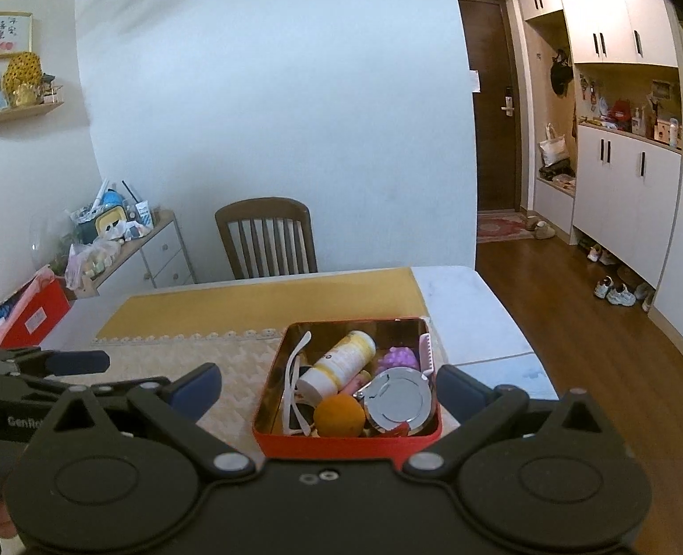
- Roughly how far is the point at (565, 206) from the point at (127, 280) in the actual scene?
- Roughly 286.4 centimeters.
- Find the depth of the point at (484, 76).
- 228.0 centimeters.
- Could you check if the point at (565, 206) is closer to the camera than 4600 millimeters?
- yes
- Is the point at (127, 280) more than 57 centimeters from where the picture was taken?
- yes
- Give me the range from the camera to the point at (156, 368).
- Roughly 47.2 centimeters.
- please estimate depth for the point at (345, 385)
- 36.7 centimeters or so.
